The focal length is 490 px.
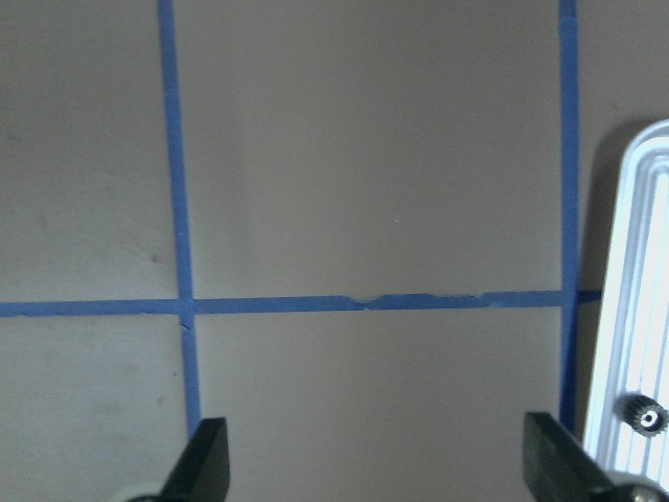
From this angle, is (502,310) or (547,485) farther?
(502,310)

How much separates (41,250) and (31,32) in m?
0.139

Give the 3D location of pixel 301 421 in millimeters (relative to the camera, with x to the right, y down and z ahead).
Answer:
(-23, 113, 320)

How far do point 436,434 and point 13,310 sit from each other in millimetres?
295

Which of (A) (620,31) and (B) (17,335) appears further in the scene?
(B) (17,335)

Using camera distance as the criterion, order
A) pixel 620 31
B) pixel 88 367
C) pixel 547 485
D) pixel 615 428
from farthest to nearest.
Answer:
pixel 88 367 → pixel 615 428 → pixel 620 31 → pixel 547 485

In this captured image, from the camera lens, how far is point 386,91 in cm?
29.2

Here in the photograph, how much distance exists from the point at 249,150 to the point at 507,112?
157mm

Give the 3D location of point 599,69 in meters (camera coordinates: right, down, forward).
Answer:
(0.152, -0.105, 0.281)

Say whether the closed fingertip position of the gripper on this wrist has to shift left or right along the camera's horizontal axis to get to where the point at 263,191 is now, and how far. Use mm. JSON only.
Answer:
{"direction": "left", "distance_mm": 57}

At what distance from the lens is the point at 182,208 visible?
31.1 cm

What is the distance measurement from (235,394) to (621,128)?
289 mm

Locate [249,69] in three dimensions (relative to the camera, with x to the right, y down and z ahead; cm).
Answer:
(-5.3, -11.1, 29.8)

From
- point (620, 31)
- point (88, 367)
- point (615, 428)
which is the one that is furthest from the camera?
point (88, 367)

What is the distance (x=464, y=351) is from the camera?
1.003ft

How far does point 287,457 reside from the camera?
0.324 meters

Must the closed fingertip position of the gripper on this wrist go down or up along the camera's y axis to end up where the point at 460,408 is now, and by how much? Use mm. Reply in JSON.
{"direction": "down", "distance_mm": 43}

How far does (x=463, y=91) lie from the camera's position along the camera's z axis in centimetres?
28.8

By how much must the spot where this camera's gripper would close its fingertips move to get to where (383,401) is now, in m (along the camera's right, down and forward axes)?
(0.018, 0.039, 0.154)

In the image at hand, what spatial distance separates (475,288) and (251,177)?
0.509 ft

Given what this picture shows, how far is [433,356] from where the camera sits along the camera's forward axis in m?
0.308

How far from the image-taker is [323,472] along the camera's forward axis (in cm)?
32.3

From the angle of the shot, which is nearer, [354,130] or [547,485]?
[547,485]

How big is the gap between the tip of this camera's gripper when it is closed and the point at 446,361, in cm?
15.9

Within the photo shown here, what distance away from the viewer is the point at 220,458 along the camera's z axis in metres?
0.136

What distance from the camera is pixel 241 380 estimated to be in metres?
0.320

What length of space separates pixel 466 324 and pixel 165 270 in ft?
0.642
